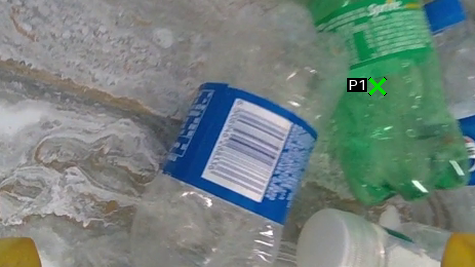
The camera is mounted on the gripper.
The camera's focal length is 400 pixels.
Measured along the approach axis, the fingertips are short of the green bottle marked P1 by four inches.
